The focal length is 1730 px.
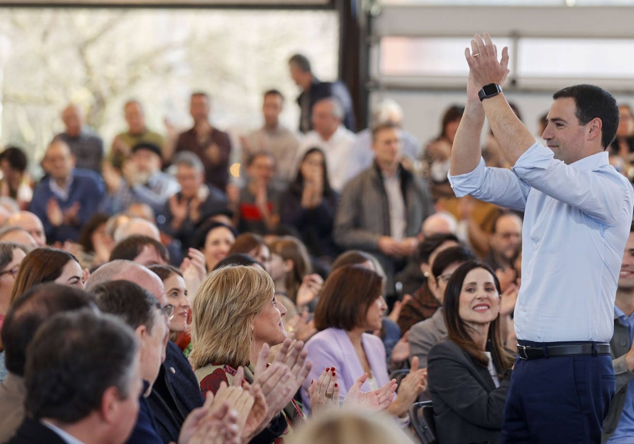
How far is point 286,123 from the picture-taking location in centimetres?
1762

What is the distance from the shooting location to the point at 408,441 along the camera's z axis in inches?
126

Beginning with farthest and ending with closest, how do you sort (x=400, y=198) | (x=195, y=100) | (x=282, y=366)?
1. (x=195, y=100)
2. (x=400, y=198)
3. (x=282, y=366)

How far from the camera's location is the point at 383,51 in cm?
1691

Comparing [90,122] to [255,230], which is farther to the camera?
[90,122]

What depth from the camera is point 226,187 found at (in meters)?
15.8

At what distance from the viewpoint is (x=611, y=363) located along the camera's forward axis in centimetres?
563

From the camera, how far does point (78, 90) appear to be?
18.8 m

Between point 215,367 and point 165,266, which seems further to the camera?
point 165,266

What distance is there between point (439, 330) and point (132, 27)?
10756 millimetres

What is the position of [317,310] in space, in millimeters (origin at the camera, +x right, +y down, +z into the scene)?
(1, 410, 8006)

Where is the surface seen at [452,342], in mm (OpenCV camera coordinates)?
(568, 506, 7243)

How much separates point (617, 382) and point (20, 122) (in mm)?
12645

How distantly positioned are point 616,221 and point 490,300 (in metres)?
1.83

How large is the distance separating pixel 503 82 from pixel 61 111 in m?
12.3

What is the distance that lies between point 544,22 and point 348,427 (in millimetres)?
13853

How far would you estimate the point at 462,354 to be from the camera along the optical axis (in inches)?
281

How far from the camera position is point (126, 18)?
18.2m

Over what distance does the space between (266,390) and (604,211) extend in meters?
1.31

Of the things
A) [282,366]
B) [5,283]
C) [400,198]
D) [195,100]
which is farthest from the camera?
[195,100]

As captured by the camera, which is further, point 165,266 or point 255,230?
point 255,230

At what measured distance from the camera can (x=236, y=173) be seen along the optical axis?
16418mm

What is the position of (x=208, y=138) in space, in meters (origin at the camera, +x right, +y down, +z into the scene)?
(-1.01, -0.77, 16.08)
